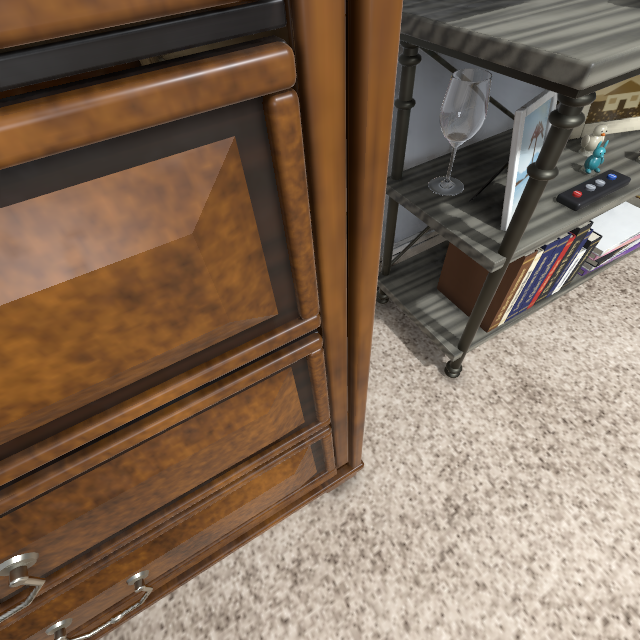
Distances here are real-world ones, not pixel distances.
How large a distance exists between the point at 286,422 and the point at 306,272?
225mm

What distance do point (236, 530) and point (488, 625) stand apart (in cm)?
48.0

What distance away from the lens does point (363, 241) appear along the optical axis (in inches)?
10.58

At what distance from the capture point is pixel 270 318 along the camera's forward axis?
295 millimetres

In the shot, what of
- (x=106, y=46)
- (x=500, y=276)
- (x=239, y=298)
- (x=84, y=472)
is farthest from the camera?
(x=500, y=276)

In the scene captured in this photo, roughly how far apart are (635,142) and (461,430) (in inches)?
30.71

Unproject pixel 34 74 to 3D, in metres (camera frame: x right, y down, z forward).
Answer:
(-0.110, -0.094, 0.136)

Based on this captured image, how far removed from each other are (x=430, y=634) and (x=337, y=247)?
28.88 inches

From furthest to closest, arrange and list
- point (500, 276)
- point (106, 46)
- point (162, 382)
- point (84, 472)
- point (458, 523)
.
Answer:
point (458, 523), point (500, 276), point (84, 472), point (162, 382), point (106, 46)

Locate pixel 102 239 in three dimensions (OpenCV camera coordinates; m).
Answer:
(-0.106, -0.039, 0.173)

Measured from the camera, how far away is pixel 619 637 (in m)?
0.61

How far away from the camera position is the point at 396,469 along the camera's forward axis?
0.80 metres

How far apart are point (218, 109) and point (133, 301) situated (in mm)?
111

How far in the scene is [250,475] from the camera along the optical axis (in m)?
0.49

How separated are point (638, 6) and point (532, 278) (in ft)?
1.48

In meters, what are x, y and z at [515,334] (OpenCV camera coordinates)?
(0.558, 0.041, 1.010)

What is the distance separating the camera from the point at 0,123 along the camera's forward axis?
0.426 feet

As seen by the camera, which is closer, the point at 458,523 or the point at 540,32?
the point at 540,32

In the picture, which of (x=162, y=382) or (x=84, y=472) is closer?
(x=162, y=382)

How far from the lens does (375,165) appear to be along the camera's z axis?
22.5cm

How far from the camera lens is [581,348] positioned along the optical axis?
96.9cm

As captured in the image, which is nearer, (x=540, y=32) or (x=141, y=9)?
(x=141, y=9)

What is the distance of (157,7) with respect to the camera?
0.13 meters
